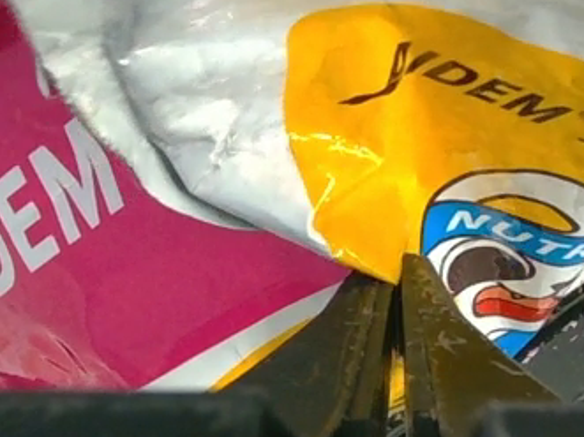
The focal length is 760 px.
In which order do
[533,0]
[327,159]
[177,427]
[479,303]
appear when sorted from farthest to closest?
[479,303], [327,159], [533,0], [177,427]

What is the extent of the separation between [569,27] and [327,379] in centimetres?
5.3

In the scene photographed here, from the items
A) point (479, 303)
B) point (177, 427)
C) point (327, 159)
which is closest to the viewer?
point (177, 427)

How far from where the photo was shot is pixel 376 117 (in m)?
0.108

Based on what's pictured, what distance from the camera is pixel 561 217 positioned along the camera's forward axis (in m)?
0.121

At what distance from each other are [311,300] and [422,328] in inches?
1.44

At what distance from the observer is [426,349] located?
3.67 inches

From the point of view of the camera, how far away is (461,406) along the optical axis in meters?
0.076

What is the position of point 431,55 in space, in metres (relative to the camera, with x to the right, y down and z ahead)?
(0.019, -0.022, 0.099)

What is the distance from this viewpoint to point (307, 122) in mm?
107

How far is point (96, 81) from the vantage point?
0.099 m

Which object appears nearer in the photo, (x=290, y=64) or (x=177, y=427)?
(x=177, y=427)

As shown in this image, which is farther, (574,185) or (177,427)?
(574,185)

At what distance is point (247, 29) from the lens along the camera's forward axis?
9.5 centimetres

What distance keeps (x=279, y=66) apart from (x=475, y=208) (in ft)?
0.139

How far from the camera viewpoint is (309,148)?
4.30 inches

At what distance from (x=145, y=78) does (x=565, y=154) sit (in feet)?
0.199

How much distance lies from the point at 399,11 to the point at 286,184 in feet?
0.099

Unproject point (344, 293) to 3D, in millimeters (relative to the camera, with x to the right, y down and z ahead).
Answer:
(9, 12, 119)

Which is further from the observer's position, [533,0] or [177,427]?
[533,0]

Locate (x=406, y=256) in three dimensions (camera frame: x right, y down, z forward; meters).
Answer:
(0.020, 0.006, 0.129)

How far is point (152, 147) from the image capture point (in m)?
0.106
